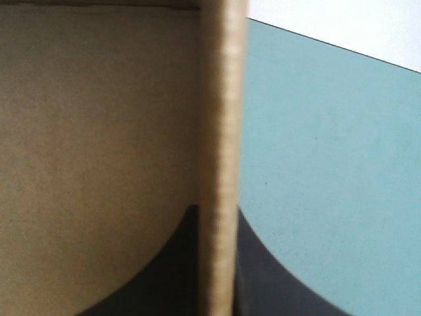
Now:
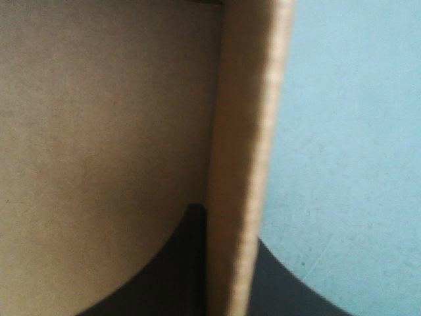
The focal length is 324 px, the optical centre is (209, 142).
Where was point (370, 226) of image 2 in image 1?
hidden
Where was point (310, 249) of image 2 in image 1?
hidden
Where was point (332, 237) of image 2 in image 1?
hidden
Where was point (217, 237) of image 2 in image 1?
on the gripper
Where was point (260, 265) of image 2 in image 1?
on the gripper
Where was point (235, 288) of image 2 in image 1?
on the gripper
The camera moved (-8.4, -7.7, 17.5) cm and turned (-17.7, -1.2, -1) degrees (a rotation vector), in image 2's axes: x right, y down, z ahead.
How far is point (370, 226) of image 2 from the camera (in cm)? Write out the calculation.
In image 1: hidden, so can't triangulate
Depth by eye ≈ 20.1 cm
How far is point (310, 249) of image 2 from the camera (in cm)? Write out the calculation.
In image 1: hidden, so can't triangulate
Depth by eye ≈ 19.8 cm
